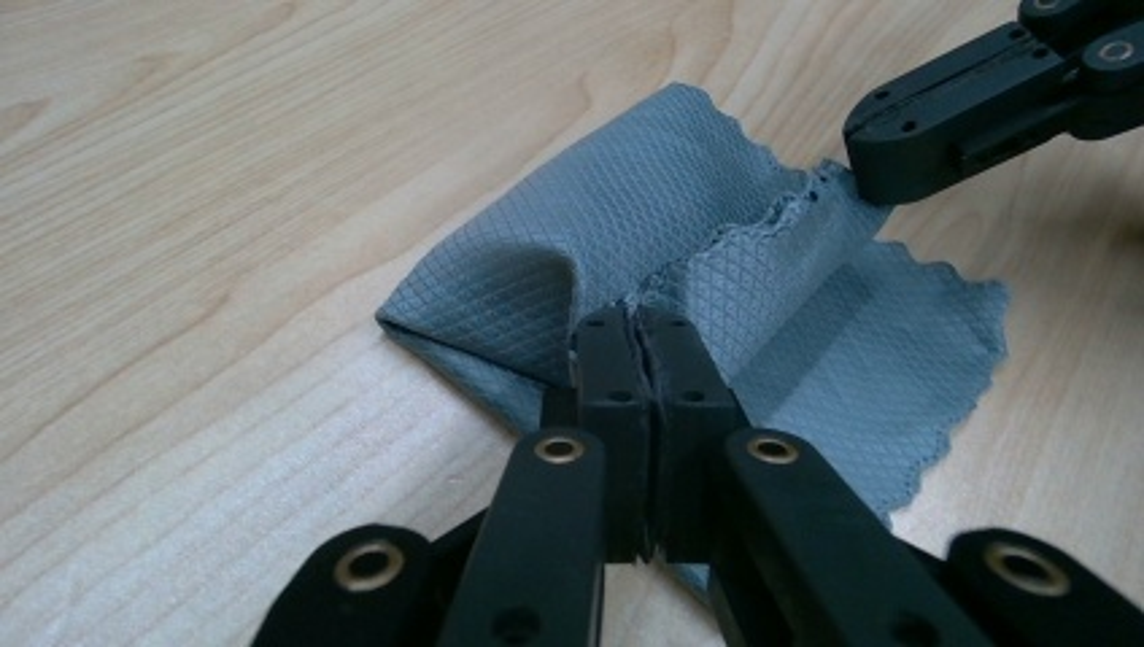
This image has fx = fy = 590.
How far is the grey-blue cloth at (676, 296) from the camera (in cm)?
13.4
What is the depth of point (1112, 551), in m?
0.136
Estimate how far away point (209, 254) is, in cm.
15.0
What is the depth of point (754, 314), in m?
0.111
